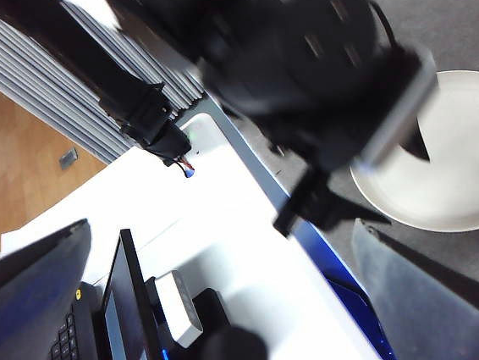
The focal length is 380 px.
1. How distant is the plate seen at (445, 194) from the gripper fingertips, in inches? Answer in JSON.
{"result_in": 14.1}
